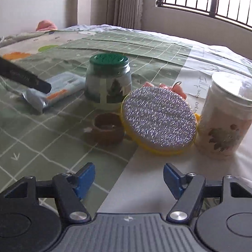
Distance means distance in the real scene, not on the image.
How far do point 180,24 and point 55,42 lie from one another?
165.2 cm

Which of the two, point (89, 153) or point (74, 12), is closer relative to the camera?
point (89, 153)

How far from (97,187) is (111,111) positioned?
0.469ft

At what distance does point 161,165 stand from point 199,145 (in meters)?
0.069

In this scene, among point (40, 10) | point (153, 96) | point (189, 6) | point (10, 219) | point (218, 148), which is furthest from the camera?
point (189, 6)

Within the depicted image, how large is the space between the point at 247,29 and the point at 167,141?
218.7cm

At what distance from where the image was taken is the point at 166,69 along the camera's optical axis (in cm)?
43.6

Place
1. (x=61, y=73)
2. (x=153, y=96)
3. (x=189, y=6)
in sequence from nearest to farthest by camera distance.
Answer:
(x=153, y=96) → (x=61, y=73) → (x=189, y=6)

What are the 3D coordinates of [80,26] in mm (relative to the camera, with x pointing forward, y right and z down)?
(1301, -415, -897)

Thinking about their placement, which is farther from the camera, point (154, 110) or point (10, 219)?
point (154, 110)

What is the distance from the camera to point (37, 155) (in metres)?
0.187

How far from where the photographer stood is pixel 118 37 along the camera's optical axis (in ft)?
2.654

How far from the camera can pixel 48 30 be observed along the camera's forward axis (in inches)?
40.77

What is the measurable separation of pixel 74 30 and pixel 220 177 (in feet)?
4.064

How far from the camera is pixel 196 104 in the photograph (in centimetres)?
31.4

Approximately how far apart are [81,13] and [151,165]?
177.7 cm

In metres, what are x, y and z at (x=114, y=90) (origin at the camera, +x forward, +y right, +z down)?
(0.261, -0.018, -0.056)

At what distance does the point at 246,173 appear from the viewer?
184mm

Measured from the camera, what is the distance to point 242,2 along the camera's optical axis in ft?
4.098

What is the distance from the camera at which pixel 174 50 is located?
2.223 ft

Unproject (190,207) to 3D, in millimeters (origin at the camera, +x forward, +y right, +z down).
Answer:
(61, 27, 34)

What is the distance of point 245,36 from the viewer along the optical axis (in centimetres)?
143.0

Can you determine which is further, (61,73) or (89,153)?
(61,73)
